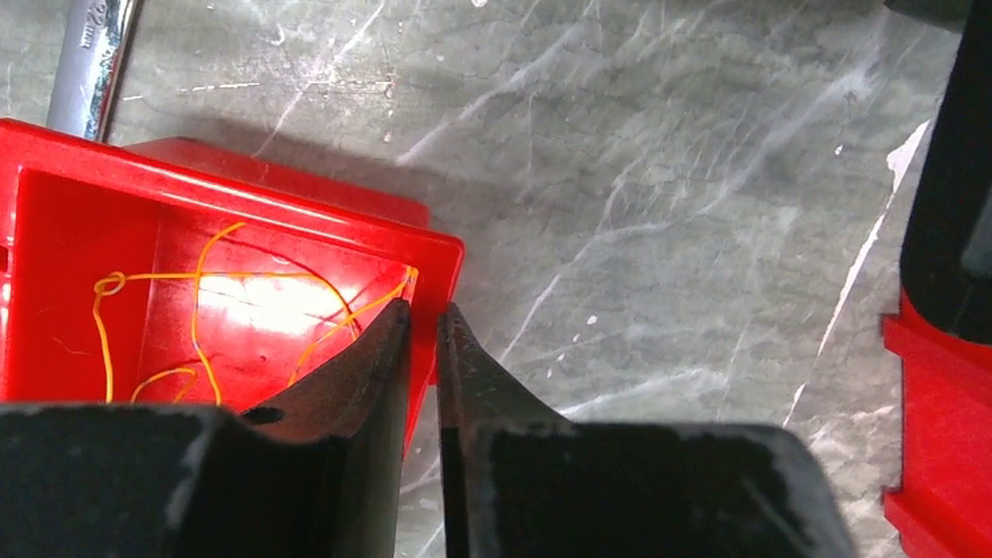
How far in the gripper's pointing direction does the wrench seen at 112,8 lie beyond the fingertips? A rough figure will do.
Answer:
11 centimetres.
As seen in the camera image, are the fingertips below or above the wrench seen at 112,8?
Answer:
Below.
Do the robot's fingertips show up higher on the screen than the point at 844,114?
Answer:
No.
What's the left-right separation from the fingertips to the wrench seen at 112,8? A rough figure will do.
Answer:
11 centimetres left.
